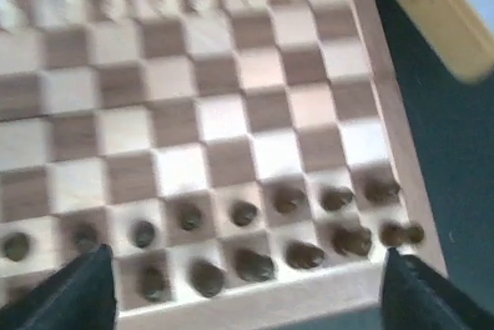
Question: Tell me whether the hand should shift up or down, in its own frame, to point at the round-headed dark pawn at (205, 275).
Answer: Down.

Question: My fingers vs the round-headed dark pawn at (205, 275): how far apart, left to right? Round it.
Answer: 0.03 meters to the left.

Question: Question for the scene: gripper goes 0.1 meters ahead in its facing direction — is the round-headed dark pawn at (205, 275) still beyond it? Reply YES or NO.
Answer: YES.

